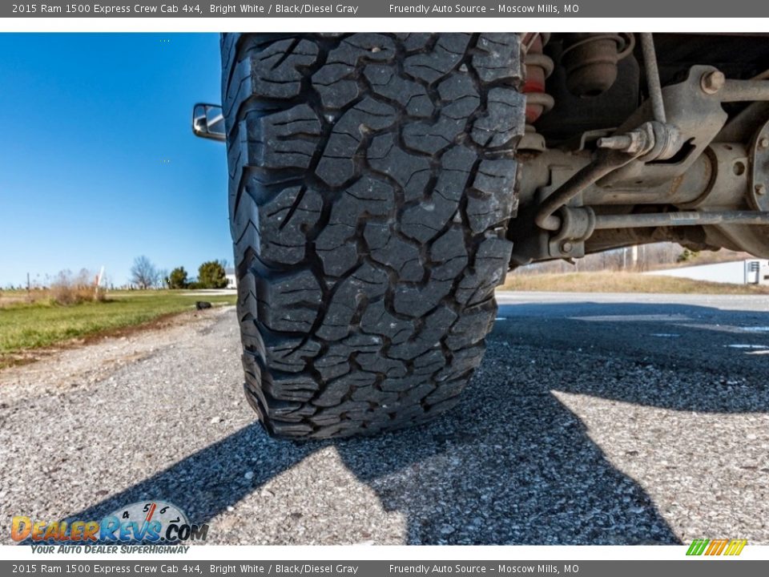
Does the tire at (366, 219) lie beyond 1000 mm of the camera? Return a boolean.
Answer:
false
Does the spot at (456, 70) lie beyond 760 mm of the camera? Return a boolean.
Answer:
false
Does the spot at (432, 109) lie beyond 1000 mm of the camera? Return a boolean.
Answer:
false
Does the spot at (324, 217) lie beyond 1000 mm of the camera? Return a boolean.
Answer:
false
Does the spot at (408, 102) lie beyond 300 mm of the camera? Return a boolean.
Answer:
true
What's the spatial distance between the spot at (324, 217) and the tire at (366, 219) in mm?
Answer:
Around 43 mm, point to point.
